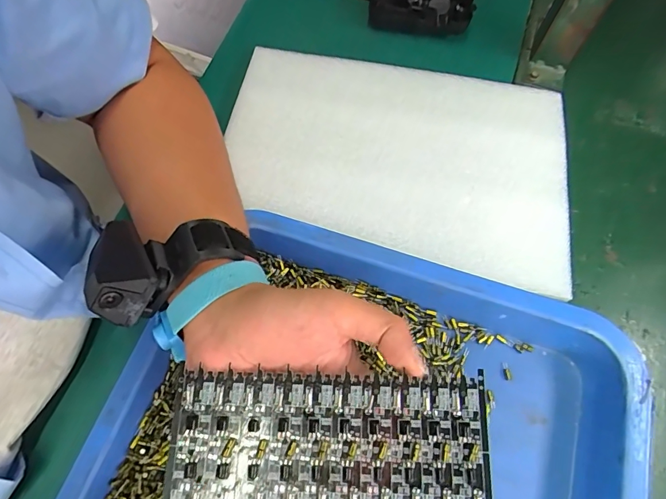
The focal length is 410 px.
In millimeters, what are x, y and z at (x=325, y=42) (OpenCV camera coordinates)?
(-10, -281, 556)

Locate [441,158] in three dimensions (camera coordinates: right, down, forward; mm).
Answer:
(103, -86, 388)

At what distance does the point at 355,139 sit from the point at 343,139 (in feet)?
0.04

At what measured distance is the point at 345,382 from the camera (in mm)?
225

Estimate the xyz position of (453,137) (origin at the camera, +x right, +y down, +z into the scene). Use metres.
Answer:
(0.116, -0.108, 0.394)

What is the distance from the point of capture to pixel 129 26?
0.29m

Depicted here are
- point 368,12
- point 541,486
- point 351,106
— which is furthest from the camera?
point 368,12

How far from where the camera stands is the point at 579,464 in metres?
0.28

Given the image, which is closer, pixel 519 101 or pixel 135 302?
pixel 135 302

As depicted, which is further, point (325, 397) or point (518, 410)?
point (518, 410)

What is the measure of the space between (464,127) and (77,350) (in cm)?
38.1

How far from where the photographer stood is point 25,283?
218 mm

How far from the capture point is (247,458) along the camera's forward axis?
214 millimetres

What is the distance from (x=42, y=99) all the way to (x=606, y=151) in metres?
0.48

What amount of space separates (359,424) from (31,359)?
0.24 m

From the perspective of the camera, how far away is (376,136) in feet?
1.28

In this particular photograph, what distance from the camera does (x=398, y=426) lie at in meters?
0.22

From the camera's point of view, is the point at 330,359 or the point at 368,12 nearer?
the point at 330,359

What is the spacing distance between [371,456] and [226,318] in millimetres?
106

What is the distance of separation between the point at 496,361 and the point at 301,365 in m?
0.17

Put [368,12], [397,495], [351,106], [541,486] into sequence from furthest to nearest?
[368,12]
[351,106]
[541,486]
[397,495]

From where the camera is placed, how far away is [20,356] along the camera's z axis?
295 millimetres

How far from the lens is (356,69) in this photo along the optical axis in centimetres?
41.1
